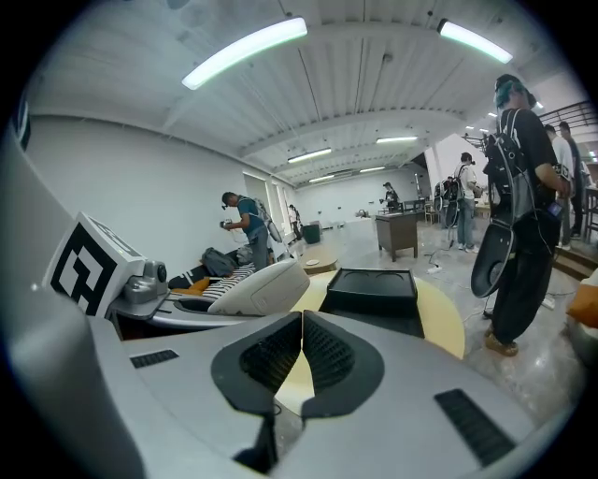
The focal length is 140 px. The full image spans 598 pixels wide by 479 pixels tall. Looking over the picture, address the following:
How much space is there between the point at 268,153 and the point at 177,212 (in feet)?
9.487

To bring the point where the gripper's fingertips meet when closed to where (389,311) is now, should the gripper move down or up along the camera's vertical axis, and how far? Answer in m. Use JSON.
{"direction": "down", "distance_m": 0.139}

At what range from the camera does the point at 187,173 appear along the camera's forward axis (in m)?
1.924

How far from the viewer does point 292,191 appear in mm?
5555

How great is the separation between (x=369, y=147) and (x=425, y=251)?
12.253 feet

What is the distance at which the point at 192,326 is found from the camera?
8.4 cm

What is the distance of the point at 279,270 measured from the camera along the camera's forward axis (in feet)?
0.496

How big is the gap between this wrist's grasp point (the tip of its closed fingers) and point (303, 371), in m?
0.259

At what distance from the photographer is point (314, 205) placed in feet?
18.068

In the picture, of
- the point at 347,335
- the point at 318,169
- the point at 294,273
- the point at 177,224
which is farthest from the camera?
the point at 318,169

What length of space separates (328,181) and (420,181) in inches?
158.27

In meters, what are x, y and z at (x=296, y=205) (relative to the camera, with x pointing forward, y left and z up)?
(5.630, 0.194, 1.473)

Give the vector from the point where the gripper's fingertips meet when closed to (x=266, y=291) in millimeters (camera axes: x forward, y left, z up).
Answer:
(34, 29, 1)

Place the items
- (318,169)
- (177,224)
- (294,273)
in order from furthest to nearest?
(318,169) → (177,224) → (294,273)

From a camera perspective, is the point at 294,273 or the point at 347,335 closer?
the point at 347,335

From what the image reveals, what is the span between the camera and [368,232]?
399.1 centimetres

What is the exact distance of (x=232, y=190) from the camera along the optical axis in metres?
3.006

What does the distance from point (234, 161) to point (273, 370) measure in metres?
4.096

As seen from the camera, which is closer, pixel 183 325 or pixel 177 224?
pixel 183 325

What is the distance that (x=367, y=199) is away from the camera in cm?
514.1

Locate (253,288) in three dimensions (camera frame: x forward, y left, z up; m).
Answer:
(0.137, 0.049, -0.048)

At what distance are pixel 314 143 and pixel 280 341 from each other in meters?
4.474

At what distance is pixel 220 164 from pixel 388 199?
16.253ft

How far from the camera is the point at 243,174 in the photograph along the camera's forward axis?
346.2 centimetres

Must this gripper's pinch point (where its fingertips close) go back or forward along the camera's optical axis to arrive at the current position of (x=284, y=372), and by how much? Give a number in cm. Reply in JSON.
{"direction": "back", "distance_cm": 2.8}

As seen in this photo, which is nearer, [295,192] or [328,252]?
[328,252]

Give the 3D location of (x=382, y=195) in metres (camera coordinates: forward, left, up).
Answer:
(5.014, -3.221, 1.847)
